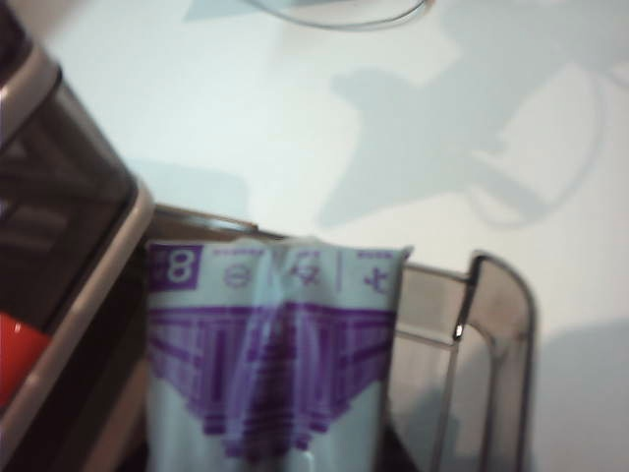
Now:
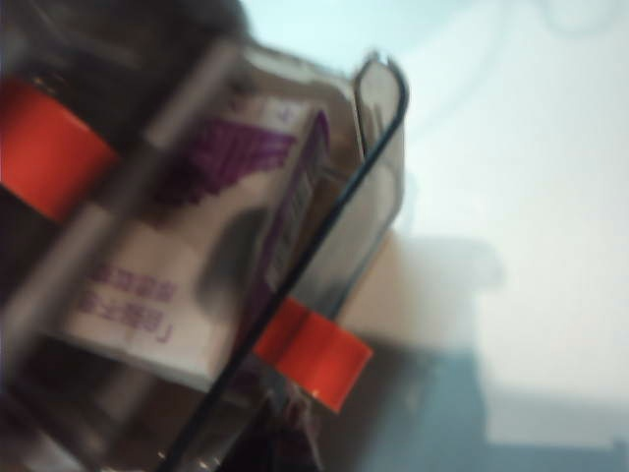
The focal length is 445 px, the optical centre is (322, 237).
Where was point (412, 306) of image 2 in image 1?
hidden
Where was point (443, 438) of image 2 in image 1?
out of view
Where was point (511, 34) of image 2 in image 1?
[367, 130]
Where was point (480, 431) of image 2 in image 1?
out of view
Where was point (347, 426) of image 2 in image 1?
out of view
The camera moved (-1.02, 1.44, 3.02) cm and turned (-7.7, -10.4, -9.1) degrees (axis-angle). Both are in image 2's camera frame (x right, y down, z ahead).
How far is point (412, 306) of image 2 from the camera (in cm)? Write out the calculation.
In image 1: hidden, so can't triangulate
Depth ≈ 22.1 cm
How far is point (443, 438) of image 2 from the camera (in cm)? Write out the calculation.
In image 1: out of view, so can't triangulate
Depth ≈ 19.2 cm
